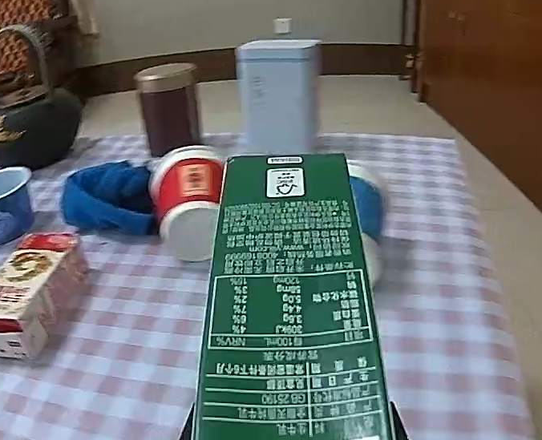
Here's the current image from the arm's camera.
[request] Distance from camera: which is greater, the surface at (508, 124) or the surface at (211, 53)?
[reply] surface at (211, 53)
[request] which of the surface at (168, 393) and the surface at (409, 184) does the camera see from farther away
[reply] surface at (409, 184)
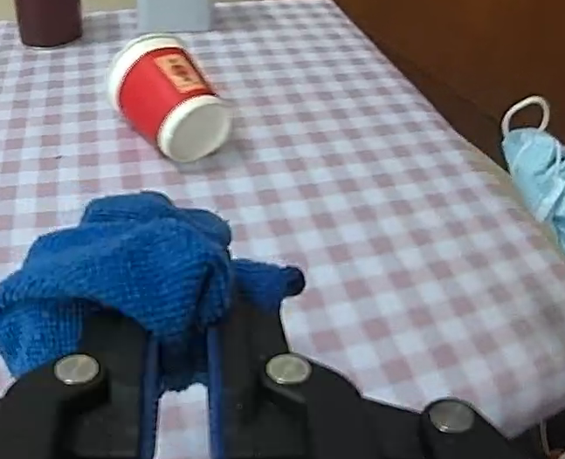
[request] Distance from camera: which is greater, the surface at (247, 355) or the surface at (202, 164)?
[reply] surface at (202, 164)
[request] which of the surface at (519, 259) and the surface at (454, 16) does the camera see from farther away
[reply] surface at (454, 16)
